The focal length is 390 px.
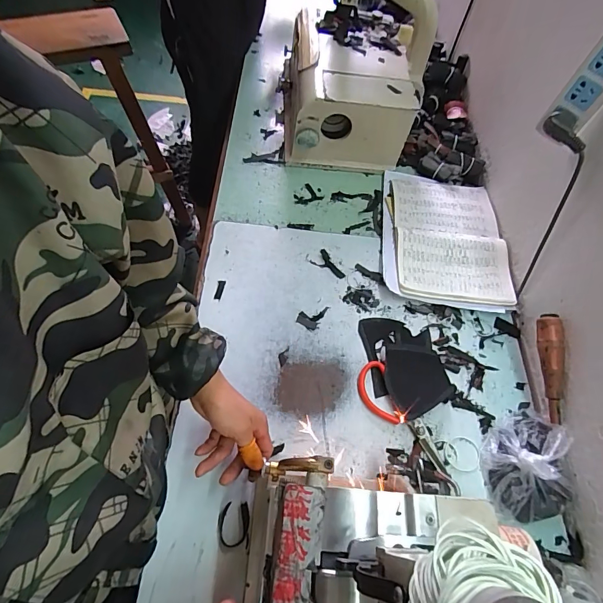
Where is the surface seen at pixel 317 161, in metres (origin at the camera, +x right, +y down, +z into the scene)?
(0.032, -0.285, 0.792)

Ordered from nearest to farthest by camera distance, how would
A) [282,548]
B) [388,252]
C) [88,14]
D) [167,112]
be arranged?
[282,548]
[388,252]
[88,14]
[167,112]

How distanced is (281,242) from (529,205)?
1.454ft

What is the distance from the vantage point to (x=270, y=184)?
2.502ft

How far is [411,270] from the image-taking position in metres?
0.673

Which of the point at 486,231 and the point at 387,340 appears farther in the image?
the point at 486,231

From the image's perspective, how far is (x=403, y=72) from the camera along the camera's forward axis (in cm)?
75.8

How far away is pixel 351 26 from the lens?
31.92 inches

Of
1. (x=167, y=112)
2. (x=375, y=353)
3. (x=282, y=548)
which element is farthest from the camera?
(x=167, y=112)

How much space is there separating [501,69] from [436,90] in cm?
13.8

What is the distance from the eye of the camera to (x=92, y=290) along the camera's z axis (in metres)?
0.267

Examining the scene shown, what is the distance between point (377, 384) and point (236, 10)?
855 millimetres

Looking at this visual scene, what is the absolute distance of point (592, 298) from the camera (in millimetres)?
538

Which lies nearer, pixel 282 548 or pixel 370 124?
pixel 282 548

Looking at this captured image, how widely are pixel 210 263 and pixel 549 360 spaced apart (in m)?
0.535

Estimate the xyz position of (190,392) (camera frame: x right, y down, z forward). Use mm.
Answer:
(-126, 103, 440)

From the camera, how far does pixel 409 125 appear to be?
0.720 meters

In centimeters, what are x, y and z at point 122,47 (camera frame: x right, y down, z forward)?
(-49.5, -70.2, 107.3)

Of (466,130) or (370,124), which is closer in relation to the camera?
(370,124)

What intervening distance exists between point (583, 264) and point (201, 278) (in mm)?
578

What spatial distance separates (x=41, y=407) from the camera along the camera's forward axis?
240 mm

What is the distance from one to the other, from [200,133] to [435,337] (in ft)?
2.851

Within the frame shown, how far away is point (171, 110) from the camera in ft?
6.132
